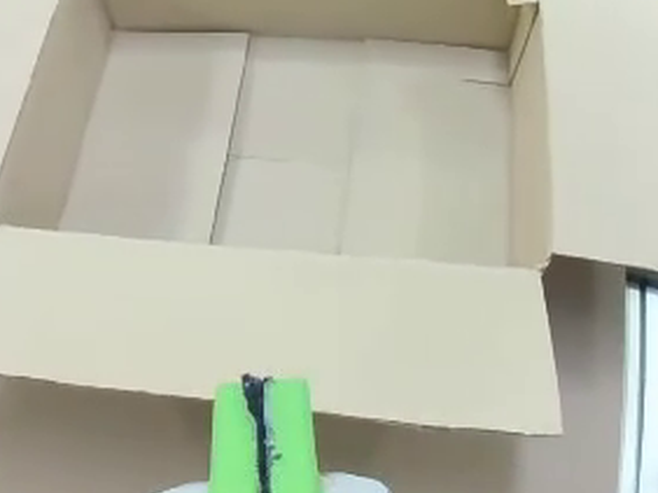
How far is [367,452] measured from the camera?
1.808 feet

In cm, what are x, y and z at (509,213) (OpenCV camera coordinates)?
(13.6, -2.3, 62.5)

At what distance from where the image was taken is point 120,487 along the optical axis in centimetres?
53.9

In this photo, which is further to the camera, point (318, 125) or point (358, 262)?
point (318, 125)

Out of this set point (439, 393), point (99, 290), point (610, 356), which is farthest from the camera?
point (610, 356)

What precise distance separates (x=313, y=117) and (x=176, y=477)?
29.8 cm

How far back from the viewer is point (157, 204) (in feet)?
2.07

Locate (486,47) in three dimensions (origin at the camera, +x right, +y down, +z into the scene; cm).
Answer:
(13.6, -16.5, 69.6)

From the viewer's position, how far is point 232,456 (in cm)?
13.4

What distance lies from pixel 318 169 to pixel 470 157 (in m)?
0.12

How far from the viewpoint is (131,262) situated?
49.2 cm

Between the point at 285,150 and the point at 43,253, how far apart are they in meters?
0.23

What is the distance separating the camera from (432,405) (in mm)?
405

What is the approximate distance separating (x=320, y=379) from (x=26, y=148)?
0.28 meters

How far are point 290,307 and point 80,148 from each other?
28.5 cm

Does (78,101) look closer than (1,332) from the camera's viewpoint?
No

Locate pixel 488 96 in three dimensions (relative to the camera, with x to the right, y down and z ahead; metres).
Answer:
(0.132, -0.120, 0.675)

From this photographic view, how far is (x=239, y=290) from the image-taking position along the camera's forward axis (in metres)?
0.47

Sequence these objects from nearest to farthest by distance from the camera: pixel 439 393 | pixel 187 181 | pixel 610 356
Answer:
1. pixel 439 393
2. pixel 610 356
3. pixel 187 181

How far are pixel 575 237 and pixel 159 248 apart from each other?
252mm

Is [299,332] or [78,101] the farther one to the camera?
[78,101]

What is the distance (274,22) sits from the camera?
69.2 cm

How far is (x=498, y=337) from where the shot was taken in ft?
1.48
